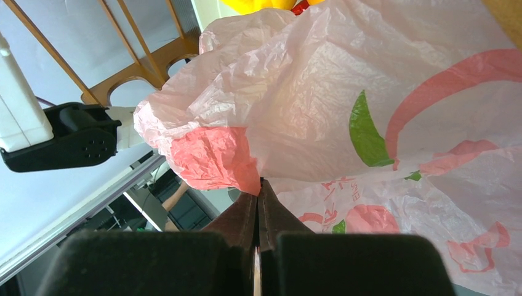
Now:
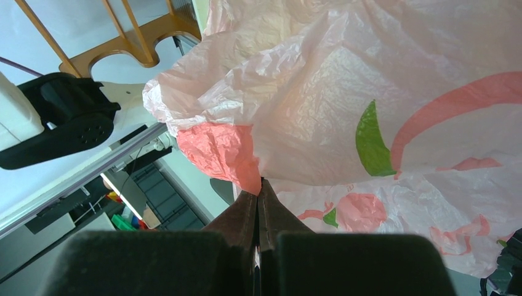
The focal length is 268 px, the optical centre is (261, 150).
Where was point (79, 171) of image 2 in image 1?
[103, 191]
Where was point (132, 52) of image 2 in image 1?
[147, 77]
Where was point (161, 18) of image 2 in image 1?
[172, 43]
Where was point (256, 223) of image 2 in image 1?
on the gripper
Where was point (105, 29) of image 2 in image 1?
[121, 57]
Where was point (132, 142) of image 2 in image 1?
[151, 161]
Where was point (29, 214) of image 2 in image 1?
[60, 234]
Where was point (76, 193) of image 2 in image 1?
[101, 212]
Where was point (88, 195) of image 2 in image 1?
[112, 213]
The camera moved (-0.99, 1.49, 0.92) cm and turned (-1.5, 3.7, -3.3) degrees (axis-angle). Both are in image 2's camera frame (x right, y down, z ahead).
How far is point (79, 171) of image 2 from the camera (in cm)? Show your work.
In image 1: (103, 191)
Lens distortion: small
Corrected for the turn = (103, 191) rotated by (1.5, -3.7, 3.3) degrees = (77, 175)
Parallax in y = 175 − 171 = 4 px, too small to triangulate
Depth ≈ 80.8 cm
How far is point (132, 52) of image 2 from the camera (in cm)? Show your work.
In image 1: (147, 77)
Lens distortion: small
Corrected for the turn = (147, 77) rotated by (1.5, -3.7, 3.3) degrees = (130, 60)
Parallax in y = 60 − 52 = 8 px, too small to triangulate
Depth ≈ 58.1 cm
